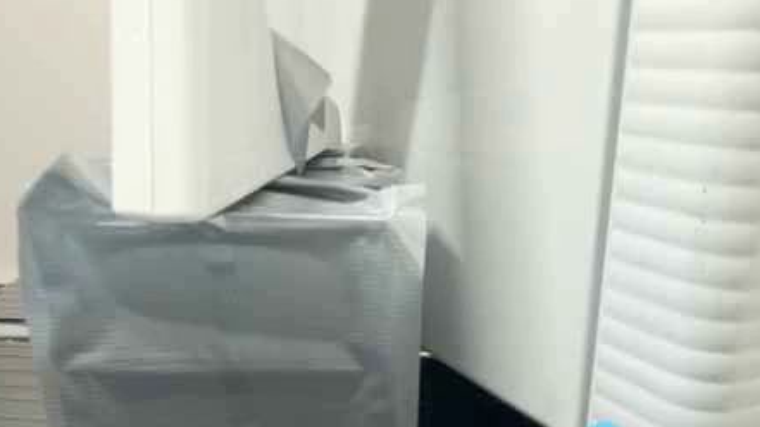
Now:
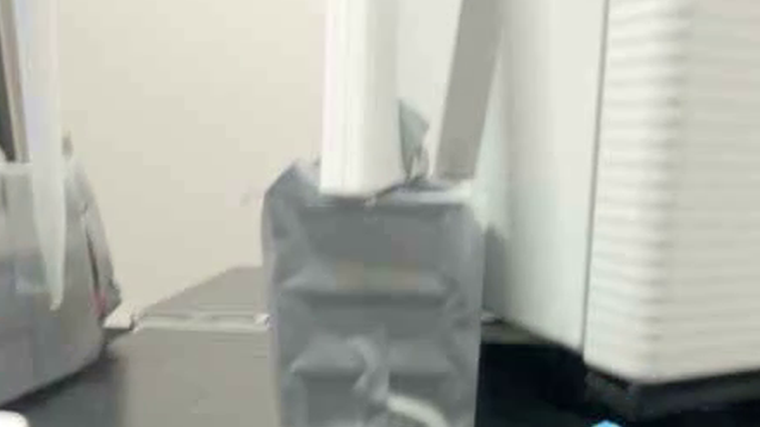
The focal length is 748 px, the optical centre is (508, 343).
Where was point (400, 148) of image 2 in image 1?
[279, 116]
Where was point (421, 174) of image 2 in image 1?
[324, 152]
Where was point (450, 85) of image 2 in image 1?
[369, 6]
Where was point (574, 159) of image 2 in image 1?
[571, 146]
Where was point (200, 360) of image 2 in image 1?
[18, 403]
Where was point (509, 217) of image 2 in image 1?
[461, 222]
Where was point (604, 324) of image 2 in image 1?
[618, 423]
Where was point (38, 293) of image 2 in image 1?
out of view
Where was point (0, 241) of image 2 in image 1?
out of view
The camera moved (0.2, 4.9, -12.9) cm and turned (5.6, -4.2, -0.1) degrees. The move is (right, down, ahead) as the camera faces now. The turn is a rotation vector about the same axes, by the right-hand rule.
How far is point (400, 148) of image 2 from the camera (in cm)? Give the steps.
In image 1: (279, 116)
Lens distortion: small
Without the rotation = (279, 116) rotated by (-5.6, 4.2, 0.1) degrees = (343, 197)
Disparity in x = 343 - 400 = -57 px
Pixels from centre = 343 - 508 = -165 px
Depth = (focal length * move right - pixels from centre * move ahead) / disparity = (748 * 0.2 - (-165) * (-12.9)) / (-57) = (149.6 - 2128.5) / (-57) = -1978.9 / (-57) = 34.7 cm
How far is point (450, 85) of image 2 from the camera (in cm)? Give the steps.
In image 1: (369, 6)
Lens distortion: small
Without the rotation = (369, 6) rotated by (-5.6, 4.2, 0.1) degrees = (430, 93)
Disparity in x = 430 - 450 = -20 px
Pixels from centre = 430 - 508 = -78 px
Depth = (focal length * move right - pixels from centre * move ahead) / disparity = (748 * 0.2 - (-78) * (-12.9)) / (-20) = (149.6 - 1006.2) / (-20) = -856.6 / (-20) = 42.8 cm
